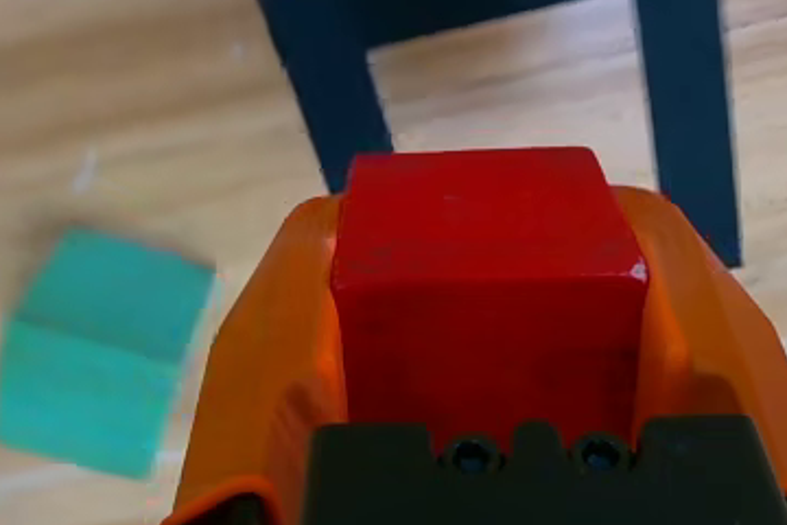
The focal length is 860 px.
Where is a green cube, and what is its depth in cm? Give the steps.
Location: (99, 333)
Endpoints: (59, 458), (130, 242)
Apparent span = sqrt((130 - 59)**2 + (458 - 242)**2) = 227 px
Physical span ~ 5.6 cm
Depth = focal length * physical span / apparent span = 860 * 5.6 / 227 = 21.2 cm
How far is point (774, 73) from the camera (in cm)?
20.3
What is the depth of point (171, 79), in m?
0.206
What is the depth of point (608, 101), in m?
0.208
